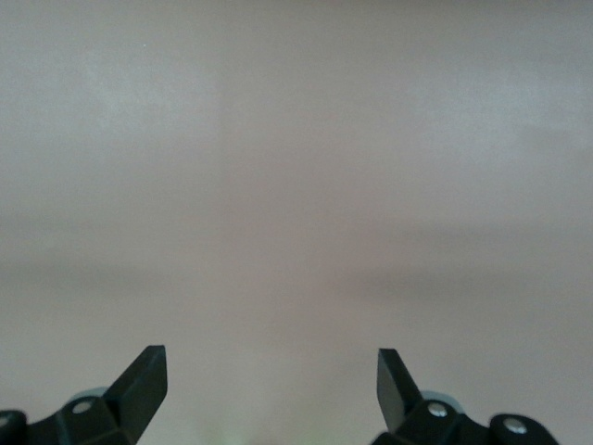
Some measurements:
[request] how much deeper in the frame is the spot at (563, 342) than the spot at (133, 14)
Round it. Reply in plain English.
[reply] Just about 0.14 metres.
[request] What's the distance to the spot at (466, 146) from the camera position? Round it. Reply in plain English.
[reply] The spot at (466, 146) sits about 0.56 metres away.
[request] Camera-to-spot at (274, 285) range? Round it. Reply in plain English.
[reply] About 0.60 metres from the camera.
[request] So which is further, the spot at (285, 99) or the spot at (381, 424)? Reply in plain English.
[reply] The more distant is the spot at (381, 424).
